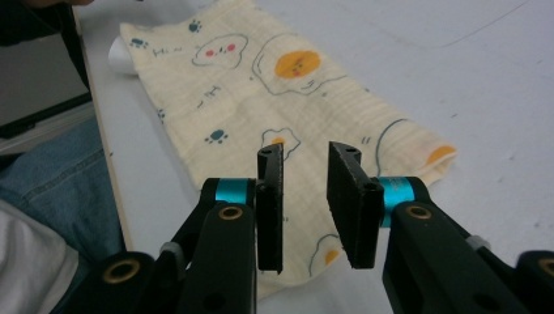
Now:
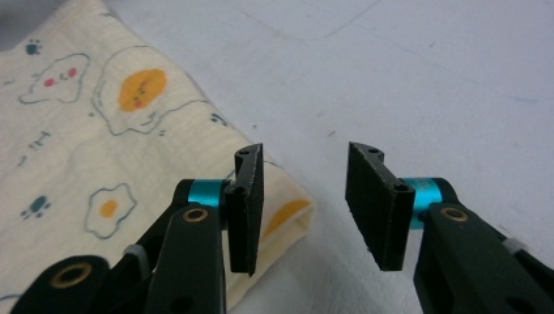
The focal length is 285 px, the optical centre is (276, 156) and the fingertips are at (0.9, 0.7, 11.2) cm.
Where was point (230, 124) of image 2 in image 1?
[375, 96]
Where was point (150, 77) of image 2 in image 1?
[305, 56]
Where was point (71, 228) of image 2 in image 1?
[249, 152]
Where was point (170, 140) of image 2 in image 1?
[332, 99]
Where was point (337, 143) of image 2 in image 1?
[460, 122]
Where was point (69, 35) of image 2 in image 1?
[228, 21]
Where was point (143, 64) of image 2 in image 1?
[298, 46]
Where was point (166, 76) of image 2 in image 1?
[319, 57]
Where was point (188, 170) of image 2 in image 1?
[352, 120]
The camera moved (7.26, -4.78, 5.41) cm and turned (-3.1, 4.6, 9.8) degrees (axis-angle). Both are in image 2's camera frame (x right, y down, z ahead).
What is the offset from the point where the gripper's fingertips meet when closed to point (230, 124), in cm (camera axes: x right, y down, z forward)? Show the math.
In image 1: (375, 96)
Lens distortion: small
Corrected for the turn = (375, 96) rotated by (3.1, -4.6, -9.8) degrees = (339, 67)
Shift in x = 339 − 230 = 109 px
Pixels from centre = 339 − 276 = 63 px
Depth = (focal length × move right − pixels from centre × move ahead) / shift = (285 × 7.26 − 63 × 5.41) / 109 = (2069.1 − 340.83) / 109 = 1728.27 / 109 = 15.9 cm
Right of the camera = (x − centre x) × depth / focal length = (230 − 276) × 15.9 / 285 = -2.6 cm
Down from the camera = (y − centre y) × depth / focal length = (124 − 156) × 15.9 / 285 = -1.8 cm
From the fingertips = (right, down, depth) − fingertips = (-2.6, -1.8, 15.9) − (0.9, 0.7, 11.2) = (-3.5, -2.5, 4.7) cm
If I closed now, would that point be between the fingertips? no
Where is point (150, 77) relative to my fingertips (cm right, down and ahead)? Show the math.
In image 1: (305, 56)
Lens distortion: small
Corrected for the turn = (305, 56) rotated by (3.1, -4.6, -9.8) degrees = (263, 37)
Shift in x = 263 − 150 = 113 px
Pixels from centre = 263 − 276 = -13 px
Depth = (focal length × move right − pixels from centre × move ahead) / shift = (285 × 7.26 − (-13) × 5.41) / 113 = (2069.1 − (-70.33)) / 113 = 2139.43 / 113 = 18.9 cm
Right of the camera = (x − centre x) × depth / focal length = (150 − 276) × 18.9 / 285 = -8.4 cm
Down from the camera = (y − centre y) × depth / focal length = (77 − 156) × 18.9 / 285 = -5.2 cm
From the fingertips = (right, down, depth) − fingertips = (-8.4, -5.2, 18.9) − (0.9, 0.7, 11.2) = (-9.3, -5.9, 7.7) cm
If I closed now, would that point be between the fingertips? no
